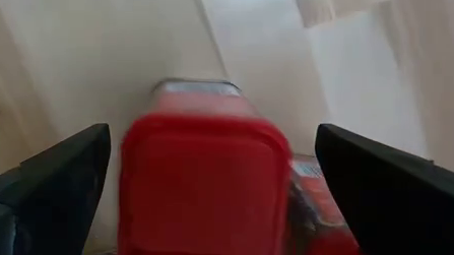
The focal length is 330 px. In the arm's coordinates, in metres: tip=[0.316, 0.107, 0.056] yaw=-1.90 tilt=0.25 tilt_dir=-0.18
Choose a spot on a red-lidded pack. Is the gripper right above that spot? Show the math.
Red-lidded pack: pixel (205, 151)
Going straight down, the gripper lands at: (216, 138)
Gap right in the image ≈ -0.004 m
Gap up in the image ≈ 0.002 m
Image right, in the arm's axes = (cos(yaw), sin(yaw)) = (cos(-1.90), sin(-1.90)) = (-0.323, -0.946)
Image up, in the arm's axes = (-sin(yaw), cos(yaw)) = (0.946, -0.323)
Move = gap right × image right + gap up × image up = -0.004 × (-0.323, -0.946) + 0.002 × (0.946, -0.323) = (0.003, 0.003) m
Goal = tip + move = (0.316, 0.107) + (0.003, 0.003) = (0.319, 0.110) m
Distance to move = √(0.003² + 0.003²) = 0.004 m
Lined up (within 0.02 m)? 0.004 < 0.02, so yes
